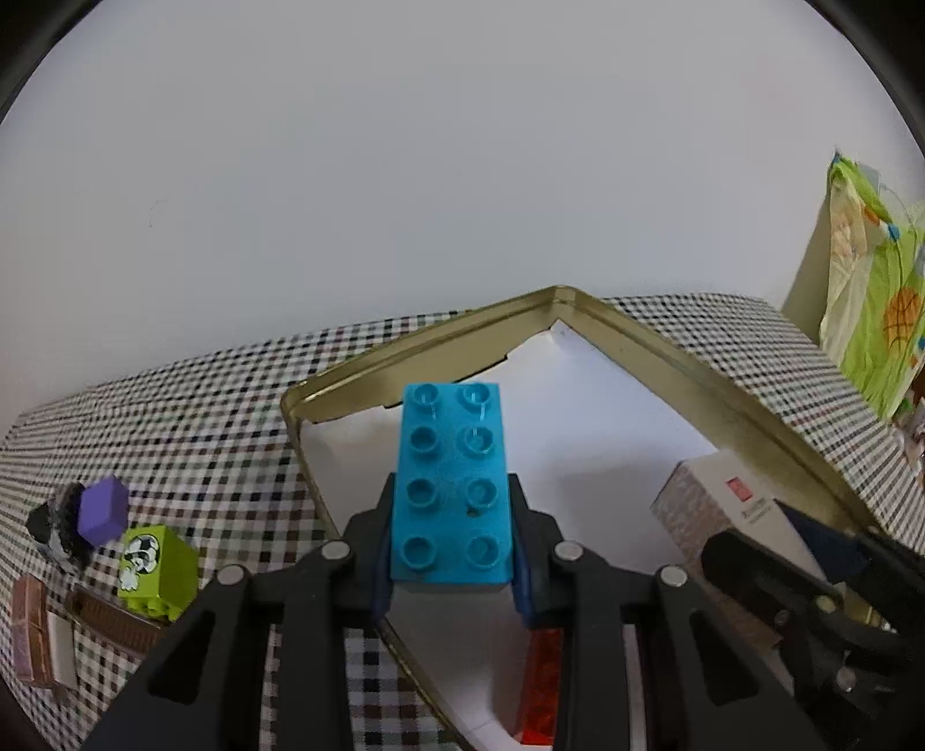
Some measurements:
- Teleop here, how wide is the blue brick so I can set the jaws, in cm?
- around 2.9 cm
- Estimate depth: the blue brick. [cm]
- around 8.4 cm
